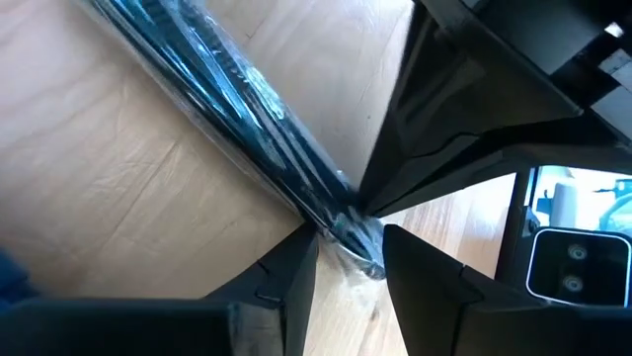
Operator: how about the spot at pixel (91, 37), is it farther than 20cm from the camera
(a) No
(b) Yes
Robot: (a)
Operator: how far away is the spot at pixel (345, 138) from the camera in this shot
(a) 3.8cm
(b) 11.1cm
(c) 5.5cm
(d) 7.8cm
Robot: (b)
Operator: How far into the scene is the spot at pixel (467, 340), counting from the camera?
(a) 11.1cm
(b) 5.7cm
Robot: (b)
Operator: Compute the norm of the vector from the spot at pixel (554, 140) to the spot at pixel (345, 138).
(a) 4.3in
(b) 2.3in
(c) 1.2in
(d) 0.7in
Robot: (b)
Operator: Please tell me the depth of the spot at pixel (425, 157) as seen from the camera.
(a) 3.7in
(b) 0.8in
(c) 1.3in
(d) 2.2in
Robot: (a)
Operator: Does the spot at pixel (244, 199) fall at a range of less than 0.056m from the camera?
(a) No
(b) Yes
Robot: (a)
